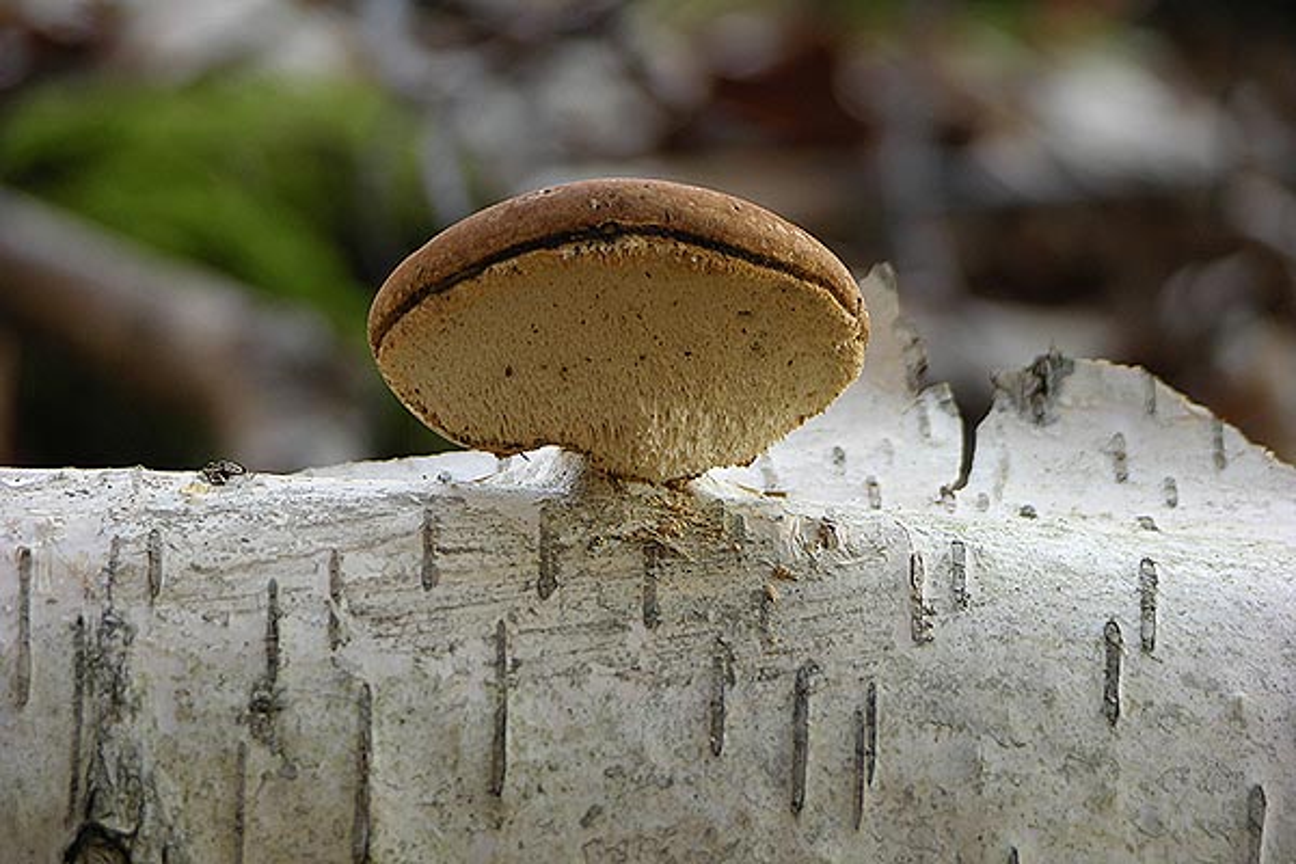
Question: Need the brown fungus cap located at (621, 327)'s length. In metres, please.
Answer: 0.090 m

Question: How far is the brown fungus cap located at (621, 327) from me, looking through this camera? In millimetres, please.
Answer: 399 mm

